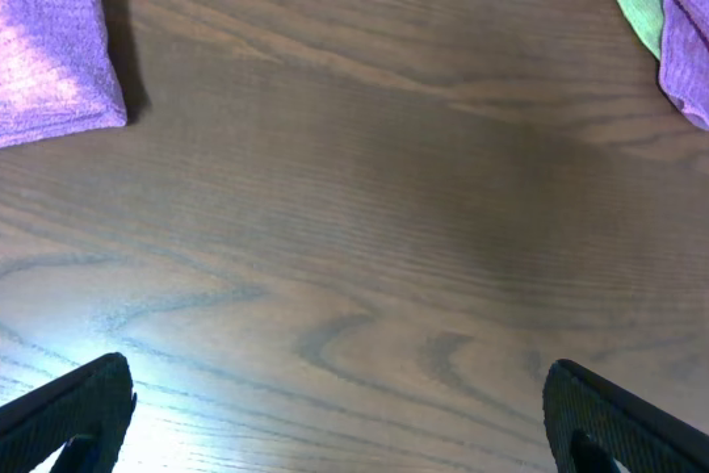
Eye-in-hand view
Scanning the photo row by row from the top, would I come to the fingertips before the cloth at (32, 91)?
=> No
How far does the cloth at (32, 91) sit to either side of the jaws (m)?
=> Left 0.208 metres
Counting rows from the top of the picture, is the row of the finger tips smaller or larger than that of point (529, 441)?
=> Smaller
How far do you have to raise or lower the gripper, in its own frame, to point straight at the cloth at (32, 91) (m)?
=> Up 0.040 metres
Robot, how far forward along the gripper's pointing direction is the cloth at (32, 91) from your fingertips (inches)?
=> 9.1 inches
